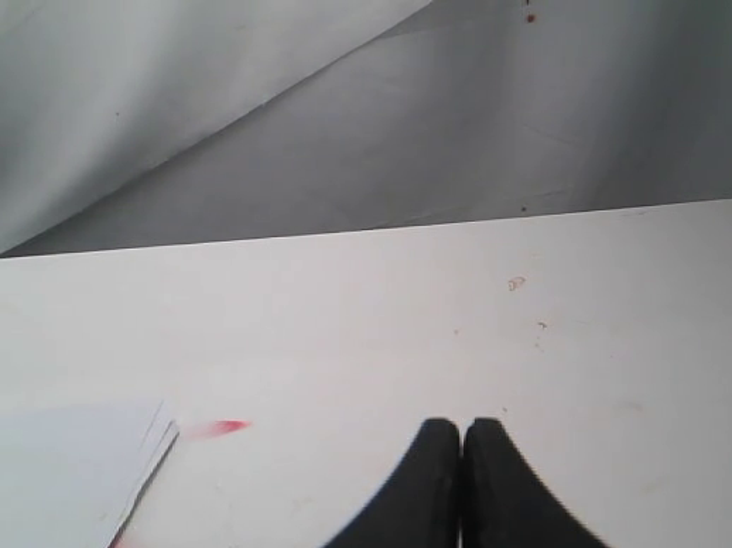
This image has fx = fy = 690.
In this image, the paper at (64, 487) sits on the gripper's left.
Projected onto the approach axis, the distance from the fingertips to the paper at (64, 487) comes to 24.1 cm.
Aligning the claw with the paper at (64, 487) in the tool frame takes 21.9 cm to the left and 16.1 cm down.
